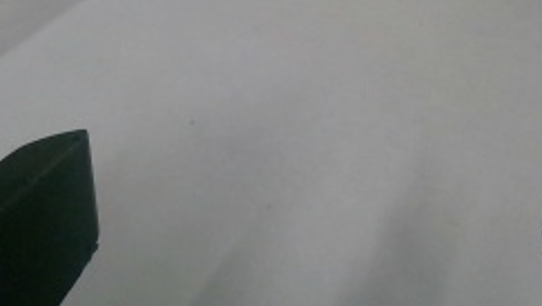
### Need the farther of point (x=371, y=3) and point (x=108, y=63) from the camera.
Point (x=371, y=3)

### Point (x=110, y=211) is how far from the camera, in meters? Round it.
About 0.15 metres

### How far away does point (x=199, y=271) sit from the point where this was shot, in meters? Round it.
About 0.14 metres

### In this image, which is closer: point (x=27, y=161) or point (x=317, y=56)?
Point (x=27, y=161)

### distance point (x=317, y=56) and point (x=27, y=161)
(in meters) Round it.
About 0.13 metres

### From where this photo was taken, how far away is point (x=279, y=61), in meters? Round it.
About 0.19 metres

